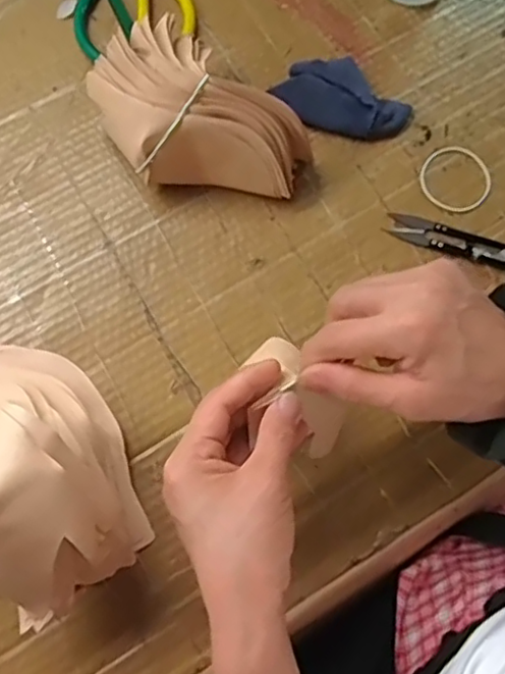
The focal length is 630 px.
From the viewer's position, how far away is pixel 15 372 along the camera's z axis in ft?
1.340

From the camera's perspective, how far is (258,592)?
29.7 cm

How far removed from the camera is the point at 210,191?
488 mm

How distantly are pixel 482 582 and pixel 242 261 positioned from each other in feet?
0.882

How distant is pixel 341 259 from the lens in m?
0.484

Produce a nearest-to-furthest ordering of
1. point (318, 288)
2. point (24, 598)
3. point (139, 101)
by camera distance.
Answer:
point (24, 598) → point (139, 101) → point (318, 288)

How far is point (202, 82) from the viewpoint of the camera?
0.418 metres

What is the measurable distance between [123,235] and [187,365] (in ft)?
0.376

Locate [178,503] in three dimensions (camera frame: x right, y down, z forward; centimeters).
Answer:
(-3.8, 8.3, 31.8)

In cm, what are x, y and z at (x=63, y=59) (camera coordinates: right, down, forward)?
(-16.1, -23.7, 50.9)

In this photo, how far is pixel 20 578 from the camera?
1.051 ft

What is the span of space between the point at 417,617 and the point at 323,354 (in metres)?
0.198

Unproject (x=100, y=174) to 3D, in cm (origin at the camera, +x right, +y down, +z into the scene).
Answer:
(-12.2, -13.0, 48.5)

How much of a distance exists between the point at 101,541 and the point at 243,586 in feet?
0.312

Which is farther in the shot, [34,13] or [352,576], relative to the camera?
[34,13]

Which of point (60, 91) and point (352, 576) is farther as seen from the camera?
point (60, 91)

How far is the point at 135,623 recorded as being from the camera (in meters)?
0.404

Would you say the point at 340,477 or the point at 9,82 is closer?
the point at 340,477

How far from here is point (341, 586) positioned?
42.3cm

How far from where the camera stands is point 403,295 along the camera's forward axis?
332 mm

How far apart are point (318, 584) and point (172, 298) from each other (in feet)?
0.723

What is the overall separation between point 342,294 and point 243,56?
0.277 m

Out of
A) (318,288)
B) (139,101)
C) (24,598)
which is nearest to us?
(24,598)
